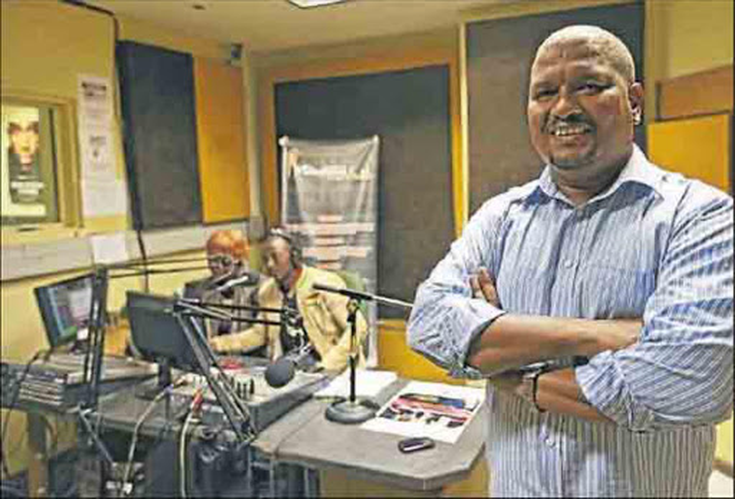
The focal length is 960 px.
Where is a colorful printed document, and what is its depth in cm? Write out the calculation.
Position in the image: (428, 410)
Opposite edges: (362, 425), (484, 400)
Span in the image = √((484 - 362)² + (425 - 400)²) = 125 px
Physical span ≈ 32.2 cm
Depth = focal length · physical span / span in the image = 960 · 32.2 / 125 = 247.3 cm
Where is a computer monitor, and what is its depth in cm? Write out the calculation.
Position in the image: (158, 330)
Opposite edges: (131, 291), (185, 369)
Span in the image = √((185 - 131)² + (369 - 291)²) = 95 px
Physical span ≈ 30.2 cm
Depth = focal length · physical span / span in the image = 960 · 30.2 / 95 = 305.2 cm
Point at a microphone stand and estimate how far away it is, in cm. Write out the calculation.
Position in the image: (211, 362)
Opposite edges: (180, 300), (249, 442)
Span in the image = √((249 - 180)² + (442 - 300)²) = 158 px
Physical span ≈ 45.3 cm
Depth = focal length · physical span / span in the image = 960 · 45.3 / 158 = 275.2 cm
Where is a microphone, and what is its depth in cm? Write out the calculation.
Position in the image: (362, 296)
Opposite edges: (312, 286), (412, 307)
Span in the image = √((412 - 312)² + (307 - 286)²) = 102 px
Physical span ≈ 26.7 cm
Depth = focal length · physical span / span in the image = 960 · 26.7 / 102 = 251.3 cm
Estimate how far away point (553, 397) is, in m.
1.725
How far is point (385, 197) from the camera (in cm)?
255.9
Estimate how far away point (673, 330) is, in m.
1.598
